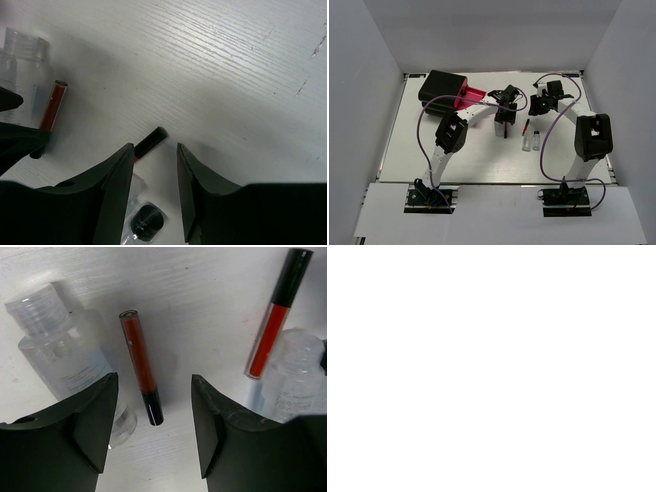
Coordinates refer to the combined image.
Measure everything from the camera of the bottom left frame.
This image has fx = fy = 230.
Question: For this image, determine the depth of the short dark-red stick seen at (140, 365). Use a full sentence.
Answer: The range from the camera to the short dark-red stick seen at (140, 365) is 17 cm.

